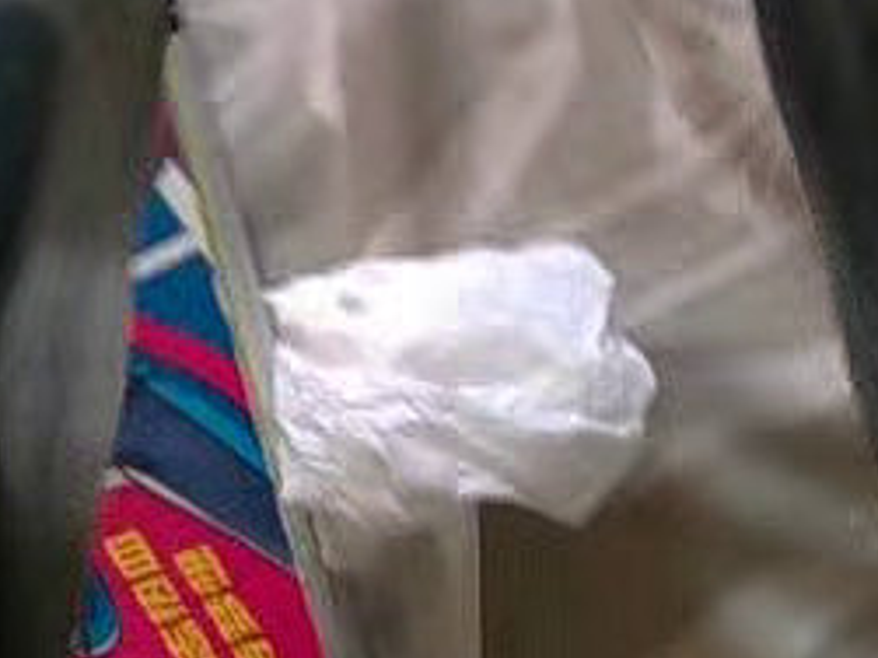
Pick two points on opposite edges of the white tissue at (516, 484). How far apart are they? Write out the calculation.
Actual size ≈ 4.6 cm
Edges: (326, 560), (641, 435)
Size in the image = √((641 − 326)² + (560 − 435)²) = 339 px
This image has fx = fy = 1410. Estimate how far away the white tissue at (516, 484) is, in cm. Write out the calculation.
Distance = focal length × actual size ÷ size in the image = 1410 × 4.6 ÷ 339 = 19.1 cm
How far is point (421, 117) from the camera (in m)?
0.215
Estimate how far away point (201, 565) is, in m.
0.194
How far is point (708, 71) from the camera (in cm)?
20.5
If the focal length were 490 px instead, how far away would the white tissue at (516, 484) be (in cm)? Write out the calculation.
Distance = focal length × actual size ÷ size in the image = 490 × 4.6 ÷ 339 = 6.6 cm
